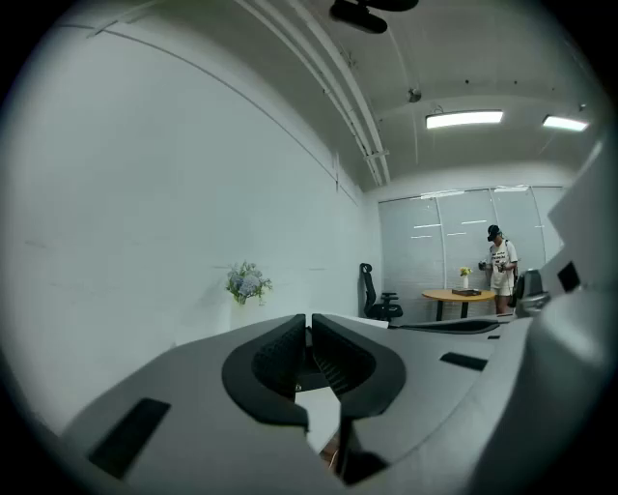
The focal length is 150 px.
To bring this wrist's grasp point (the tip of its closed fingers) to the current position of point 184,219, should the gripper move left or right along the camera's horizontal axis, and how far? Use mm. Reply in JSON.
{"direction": "left", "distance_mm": 477}

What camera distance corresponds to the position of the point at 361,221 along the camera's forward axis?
2377mm

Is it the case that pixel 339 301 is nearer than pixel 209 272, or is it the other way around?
pixel 209 272

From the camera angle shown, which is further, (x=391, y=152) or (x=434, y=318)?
(x=391, y=152)

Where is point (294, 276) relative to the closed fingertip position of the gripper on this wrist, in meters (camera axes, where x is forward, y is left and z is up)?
(0.834, 0.104, -0.143)

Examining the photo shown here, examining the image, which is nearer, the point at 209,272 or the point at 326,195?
the point at 209,272

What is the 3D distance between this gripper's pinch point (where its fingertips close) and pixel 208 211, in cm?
63.1

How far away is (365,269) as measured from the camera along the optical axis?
220.4 cm

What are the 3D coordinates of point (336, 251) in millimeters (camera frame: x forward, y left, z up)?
(1494, -289, -58)

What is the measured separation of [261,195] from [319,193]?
2.184 feet

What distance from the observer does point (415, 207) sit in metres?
2.22

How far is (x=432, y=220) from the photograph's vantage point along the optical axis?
80.74 inches

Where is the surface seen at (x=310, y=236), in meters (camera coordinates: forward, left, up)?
(1.124, -0.014, 0.076)

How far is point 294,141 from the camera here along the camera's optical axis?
1.04m

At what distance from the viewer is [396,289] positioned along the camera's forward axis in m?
2.23

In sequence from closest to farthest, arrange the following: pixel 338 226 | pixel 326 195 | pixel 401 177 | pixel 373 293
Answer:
pixel 326 195 < pixel 338 226 < pixel 373 293 < pixel 401 177

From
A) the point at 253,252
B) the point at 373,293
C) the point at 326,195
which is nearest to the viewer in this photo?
the point at 253,252

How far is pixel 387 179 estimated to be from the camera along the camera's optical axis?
7.837ft

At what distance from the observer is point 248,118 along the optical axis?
2.245 feet

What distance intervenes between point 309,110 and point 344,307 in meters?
2.29

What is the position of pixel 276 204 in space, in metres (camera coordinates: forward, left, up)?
(0.856, 0.194, 0.254)

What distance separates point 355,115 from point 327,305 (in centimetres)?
196.3

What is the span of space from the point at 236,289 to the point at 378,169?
8.699 ft

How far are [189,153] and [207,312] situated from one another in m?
0.67

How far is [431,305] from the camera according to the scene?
189.4 centimetres

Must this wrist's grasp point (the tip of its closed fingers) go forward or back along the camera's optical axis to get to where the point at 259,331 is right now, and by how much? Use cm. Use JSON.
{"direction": "back", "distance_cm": 3.7}

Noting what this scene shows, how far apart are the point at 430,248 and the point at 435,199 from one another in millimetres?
895
